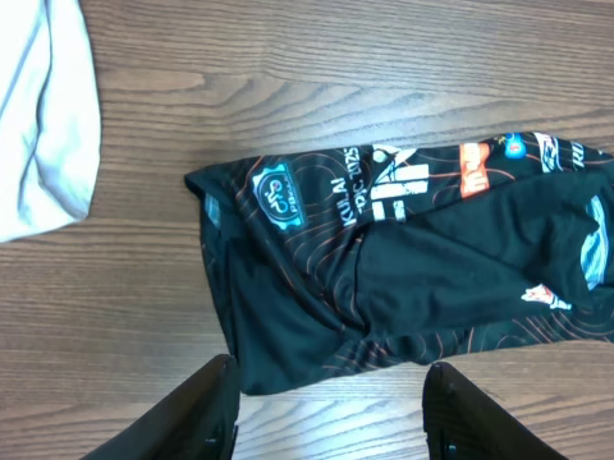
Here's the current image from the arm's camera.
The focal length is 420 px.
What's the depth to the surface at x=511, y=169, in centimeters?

34.9

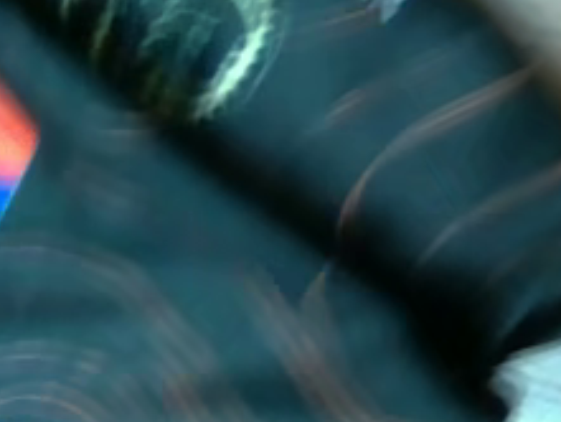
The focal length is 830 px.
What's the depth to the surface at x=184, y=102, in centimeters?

15.3

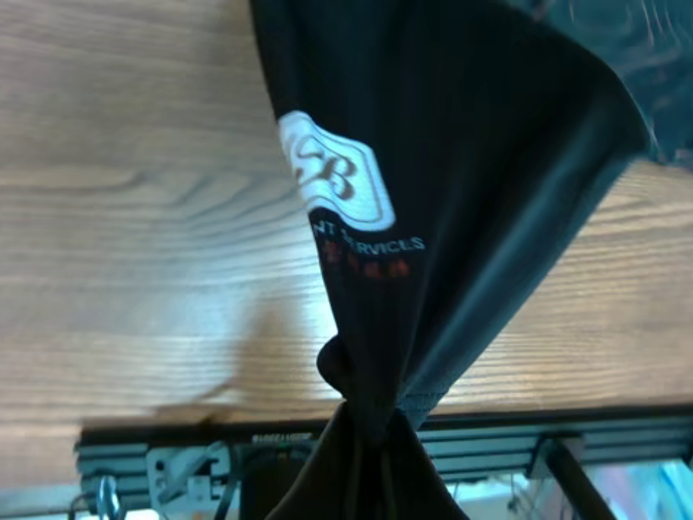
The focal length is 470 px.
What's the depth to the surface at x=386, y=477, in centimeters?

6.4

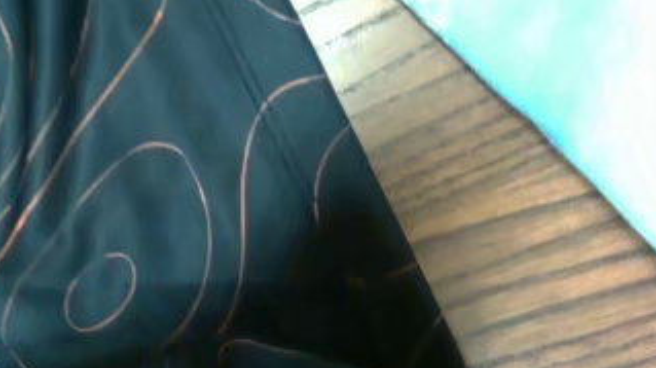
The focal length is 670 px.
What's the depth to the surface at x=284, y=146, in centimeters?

17.6

